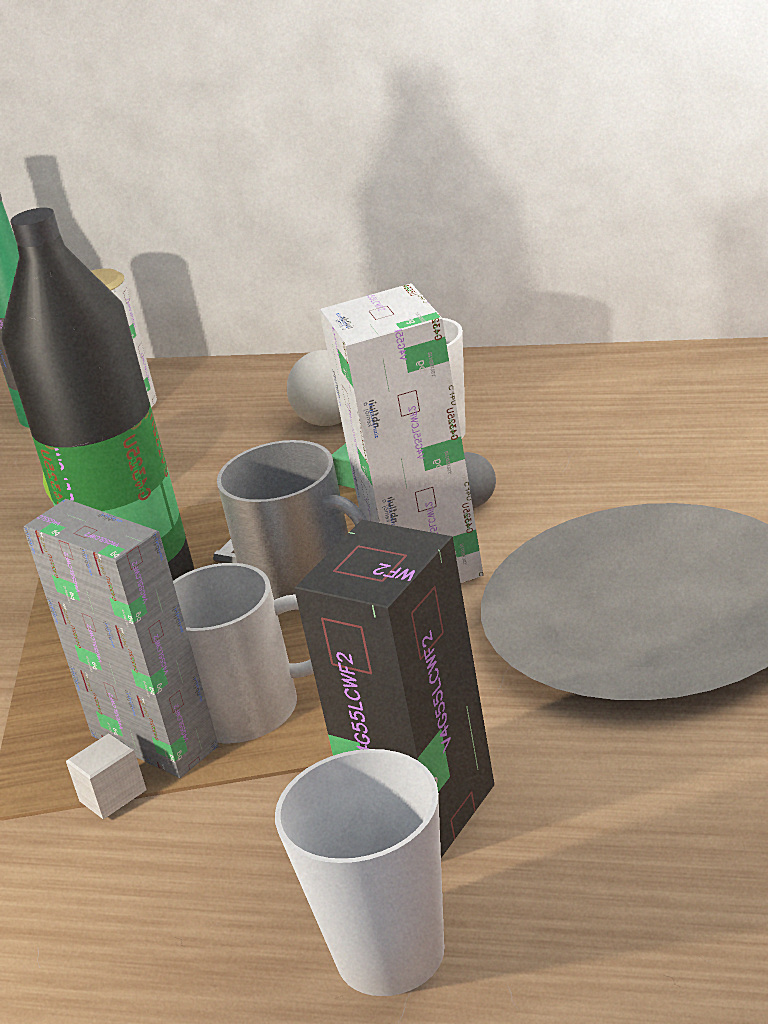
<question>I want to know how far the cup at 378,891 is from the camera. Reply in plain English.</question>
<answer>In camera coordinates, the cup at 378,891 has a depth of 0.852 m.</answer>
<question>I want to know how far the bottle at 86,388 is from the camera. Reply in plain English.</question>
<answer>In camera coordinates, the bottle at 86,388 has a depth of 1.150 m.</answer>
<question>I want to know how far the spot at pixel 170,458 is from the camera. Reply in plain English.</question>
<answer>In camera coordinates, the spot at pixel 170,458 has a depth of 1.470 m.</answer>
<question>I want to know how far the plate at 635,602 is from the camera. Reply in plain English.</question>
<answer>In camera coordinates, the plate at 635,602 has a depth of 1.168 m.</answer>
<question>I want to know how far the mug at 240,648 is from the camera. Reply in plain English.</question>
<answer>In camera coordinates, the mug at 240,648 has a depth of 1.073 m.</answer>
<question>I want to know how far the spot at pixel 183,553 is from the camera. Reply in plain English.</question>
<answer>In camera coordinates, the spot at pixel 183,553 has a depth of 1.258 m.</answer>
